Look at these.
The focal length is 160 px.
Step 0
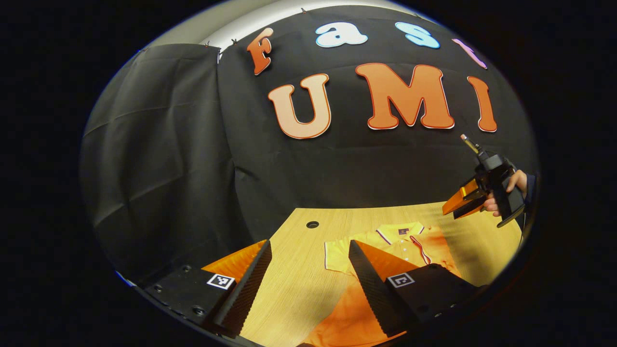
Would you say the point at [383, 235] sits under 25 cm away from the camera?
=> No.
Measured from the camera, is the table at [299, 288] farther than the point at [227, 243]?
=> No.
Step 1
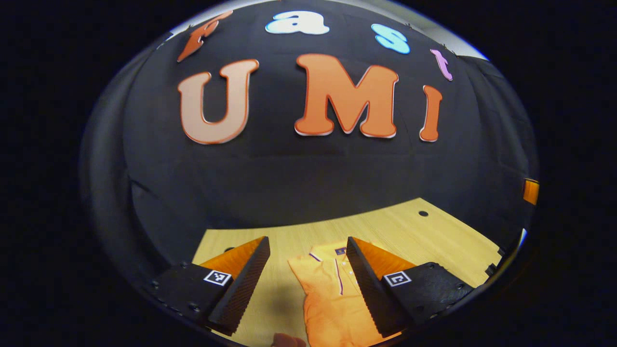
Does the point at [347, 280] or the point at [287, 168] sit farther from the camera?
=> The point at [287, 168].
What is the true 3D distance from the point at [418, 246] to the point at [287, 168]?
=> 57.7 cm.
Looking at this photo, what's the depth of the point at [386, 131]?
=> 50.3 cm.
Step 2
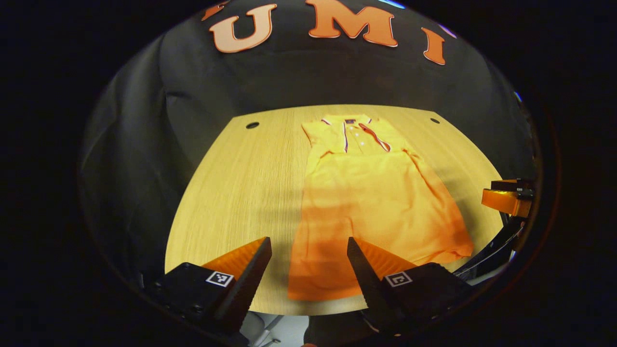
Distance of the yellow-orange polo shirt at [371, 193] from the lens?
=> 27.0 cm.
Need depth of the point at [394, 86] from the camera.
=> 52.3 cm.
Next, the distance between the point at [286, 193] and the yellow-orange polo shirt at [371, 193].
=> 16.5 cm.
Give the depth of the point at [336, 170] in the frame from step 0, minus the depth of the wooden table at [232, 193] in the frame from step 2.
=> 38.0 cm.
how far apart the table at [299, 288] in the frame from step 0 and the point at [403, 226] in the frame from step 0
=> 44.6 cm.
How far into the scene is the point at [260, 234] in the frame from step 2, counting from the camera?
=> 24.1 cm.
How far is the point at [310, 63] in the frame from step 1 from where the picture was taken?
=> 36.4 cm.
